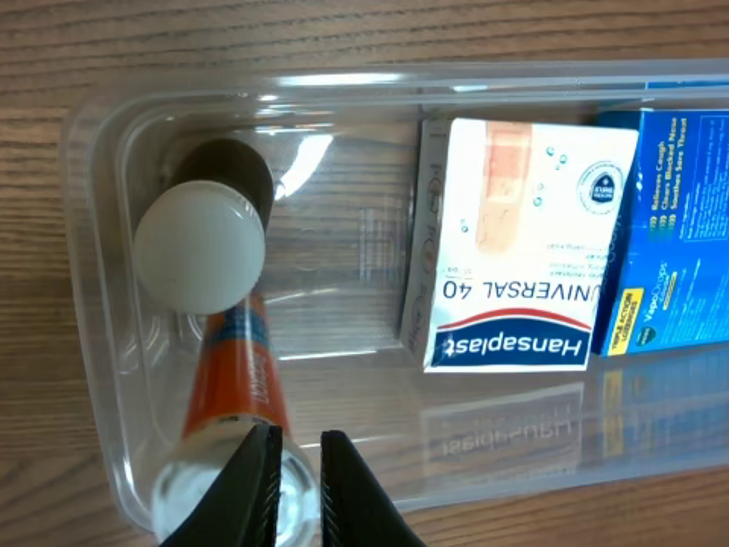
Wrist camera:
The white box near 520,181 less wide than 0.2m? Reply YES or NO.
YES.
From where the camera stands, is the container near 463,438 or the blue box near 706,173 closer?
The blue box is closest.
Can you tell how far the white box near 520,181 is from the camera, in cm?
19.5cm.
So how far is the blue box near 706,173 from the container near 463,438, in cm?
Estimated: 17.2cm.
